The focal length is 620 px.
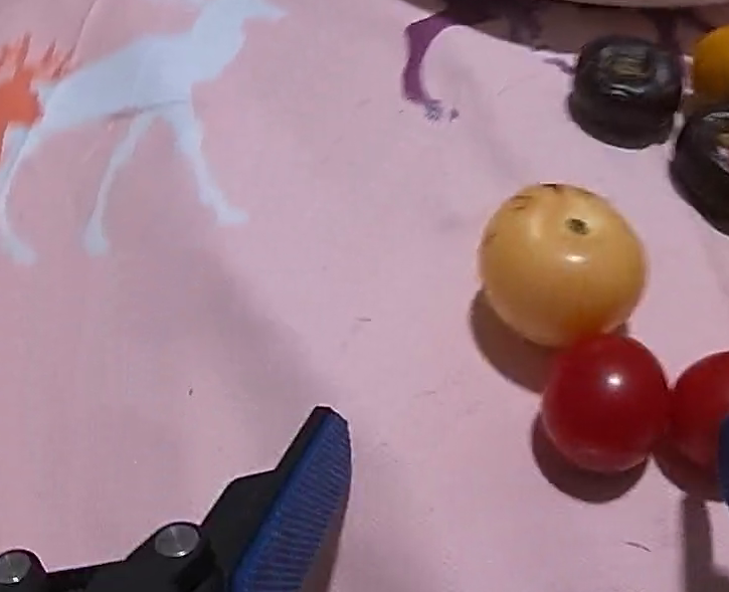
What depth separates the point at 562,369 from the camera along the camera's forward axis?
0.407ft

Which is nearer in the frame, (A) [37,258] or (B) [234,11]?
(A) [37,258]

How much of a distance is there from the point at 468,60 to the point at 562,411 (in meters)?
0.16

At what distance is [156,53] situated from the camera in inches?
10.66

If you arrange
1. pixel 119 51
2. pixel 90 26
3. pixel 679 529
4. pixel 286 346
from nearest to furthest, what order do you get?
pixel 679 529 < pixel 286 346 < pixel 119 51 < pixel 90 26

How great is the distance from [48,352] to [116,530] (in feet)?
0.21

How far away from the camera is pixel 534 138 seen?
0.656ft

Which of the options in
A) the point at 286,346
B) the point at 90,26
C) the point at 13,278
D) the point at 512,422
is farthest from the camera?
the point at 90,26

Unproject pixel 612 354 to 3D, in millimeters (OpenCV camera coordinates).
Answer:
(51, 12, 120)

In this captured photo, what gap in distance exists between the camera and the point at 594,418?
0.377 feet

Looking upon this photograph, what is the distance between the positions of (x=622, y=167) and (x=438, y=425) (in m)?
0.11

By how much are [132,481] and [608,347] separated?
0.12 metres

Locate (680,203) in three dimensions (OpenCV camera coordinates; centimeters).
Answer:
(9.7, -2.9, 17.2)

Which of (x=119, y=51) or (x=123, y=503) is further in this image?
(x=119, y=51)

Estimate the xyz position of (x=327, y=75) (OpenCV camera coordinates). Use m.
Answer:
(-0.018, -0.087, 0.240)

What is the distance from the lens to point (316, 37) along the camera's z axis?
0.26m

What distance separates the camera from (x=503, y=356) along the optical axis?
0.497 ft

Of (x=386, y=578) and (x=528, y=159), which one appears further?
(x=528, y=159)

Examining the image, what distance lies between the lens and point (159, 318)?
0.568 ft

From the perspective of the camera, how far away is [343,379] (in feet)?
0.50

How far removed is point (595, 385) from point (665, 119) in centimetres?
11.9

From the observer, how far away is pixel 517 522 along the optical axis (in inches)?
4.90

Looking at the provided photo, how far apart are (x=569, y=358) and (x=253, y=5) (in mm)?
253
